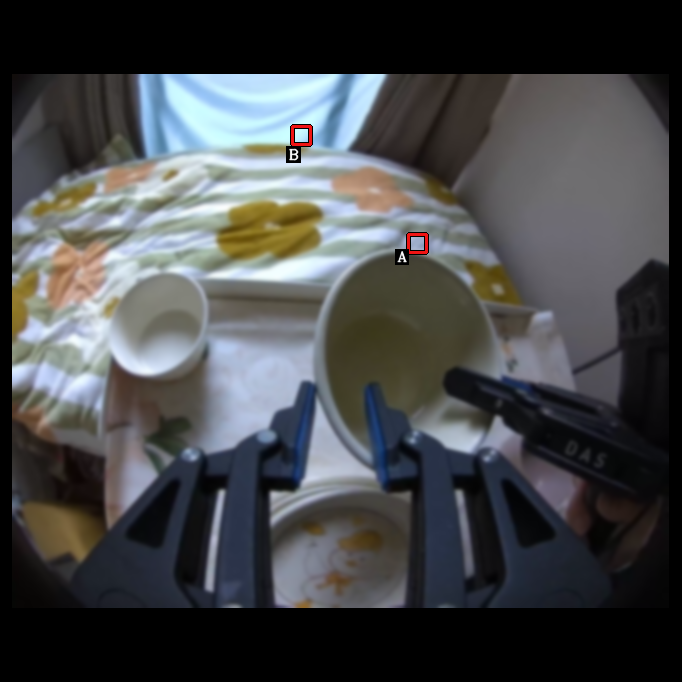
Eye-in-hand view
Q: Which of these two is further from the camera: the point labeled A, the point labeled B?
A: That would be the point labeled B.
